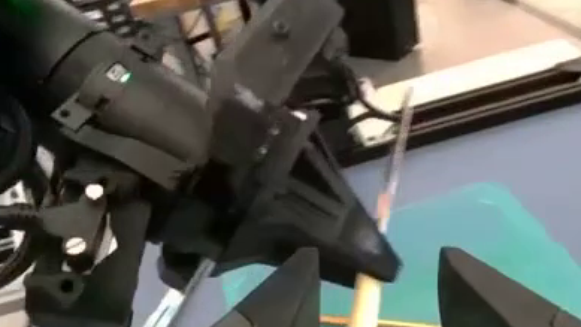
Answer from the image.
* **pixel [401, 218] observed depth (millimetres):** 439
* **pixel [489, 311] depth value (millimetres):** 75
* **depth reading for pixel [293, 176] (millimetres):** 206
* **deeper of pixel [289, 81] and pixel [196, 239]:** pixel [196, 239]
